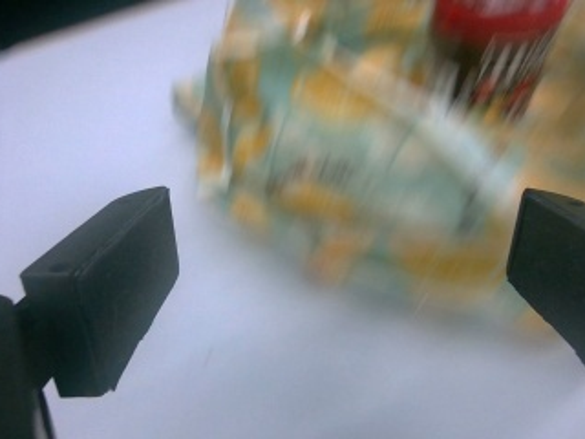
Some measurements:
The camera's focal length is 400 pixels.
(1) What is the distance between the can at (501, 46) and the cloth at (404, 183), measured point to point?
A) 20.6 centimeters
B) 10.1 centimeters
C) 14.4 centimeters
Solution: B
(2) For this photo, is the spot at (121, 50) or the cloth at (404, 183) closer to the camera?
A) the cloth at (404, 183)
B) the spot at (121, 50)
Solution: A
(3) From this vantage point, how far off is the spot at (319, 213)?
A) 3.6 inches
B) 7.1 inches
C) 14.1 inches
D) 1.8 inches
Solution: B
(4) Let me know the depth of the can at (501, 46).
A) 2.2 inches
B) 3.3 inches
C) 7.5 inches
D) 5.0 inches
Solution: C
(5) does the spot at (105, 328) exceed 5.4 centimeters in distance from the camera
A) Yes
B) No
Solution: A
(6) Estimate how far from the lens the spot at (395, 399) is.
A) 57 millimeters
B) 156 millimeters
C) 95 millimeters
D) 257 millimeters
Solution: B
